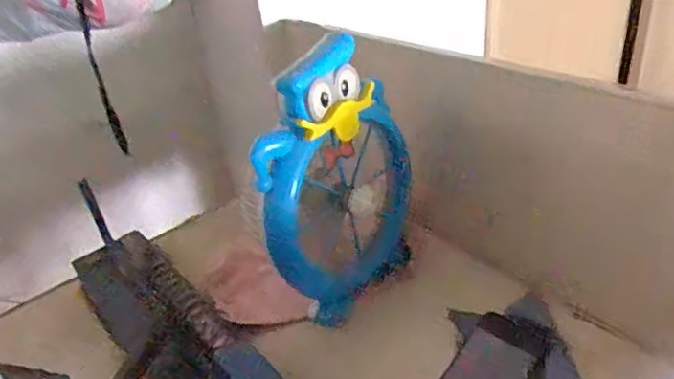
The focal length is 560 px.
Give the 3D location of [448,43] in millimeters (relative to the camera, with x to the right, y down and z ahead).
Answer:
(298, -390, 1492)

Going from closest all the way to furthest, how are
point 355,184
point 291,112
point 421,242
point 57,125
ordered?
point 291,112, point 355,184, point 421,242, point 57,125

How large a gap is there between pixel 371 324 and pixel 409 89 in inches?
15.15

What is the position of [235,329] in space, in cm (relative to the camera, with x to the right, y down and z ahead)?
(-11.6, 16.0, 63.6)

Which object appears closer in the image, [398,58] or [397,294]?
[397,294]

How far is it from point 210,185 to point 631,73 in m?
1.77

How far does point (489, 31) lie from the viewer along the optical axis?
5.417ft

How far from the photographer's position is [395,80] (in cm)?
86.5

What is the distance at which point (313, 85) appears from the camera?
564 mm

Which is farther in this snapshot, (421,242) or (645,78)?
(645,78)

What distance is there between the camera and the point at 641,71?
2.19 m

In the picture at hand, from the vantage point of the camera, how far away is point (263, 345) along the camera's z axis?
658 mm

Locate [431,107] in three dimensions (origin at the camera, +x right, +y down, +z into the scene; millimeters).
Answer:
(155, -134, 915)

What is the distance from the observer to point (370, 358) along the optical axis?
2.208 feet

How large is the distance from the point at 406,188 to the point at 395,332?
7.04 inches

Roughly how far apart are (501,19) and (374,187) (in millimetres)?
1200

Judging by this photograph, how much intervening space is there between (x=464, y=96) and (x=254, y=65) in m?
0.47

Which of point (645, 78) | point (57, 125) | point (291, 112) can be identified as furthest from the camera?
point (645, 78)

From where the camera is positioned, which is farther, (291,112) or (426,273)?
(426,273)

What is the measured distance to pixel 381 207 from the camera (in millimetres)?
693

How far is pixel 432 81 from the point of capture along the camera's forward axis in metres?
0.91

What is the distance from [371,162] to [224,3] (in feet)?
1.79

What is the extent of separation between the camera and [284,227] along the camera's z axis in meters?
0.60
